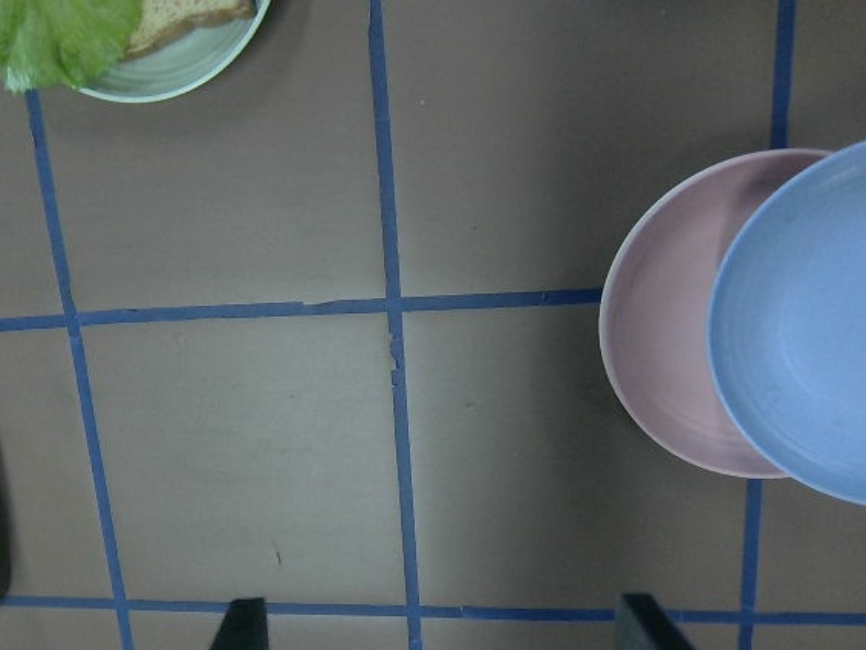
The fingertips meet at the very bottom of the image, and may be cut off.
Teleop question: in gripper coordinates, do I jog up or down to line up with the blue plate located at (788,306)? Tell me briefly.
The gripper should go up.
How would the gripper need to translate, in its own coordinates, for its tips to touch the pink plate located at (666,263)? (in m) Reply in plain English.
0.163 m to the right, 0.091 m up and 0.300 m forward, gripper frame.
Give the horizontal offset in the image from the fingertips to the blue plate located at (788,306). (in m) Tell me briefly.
About 0.241 m to the right, I think.
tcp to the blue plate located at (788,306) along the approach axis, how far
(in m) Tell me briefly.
That'd be 0.298 m.
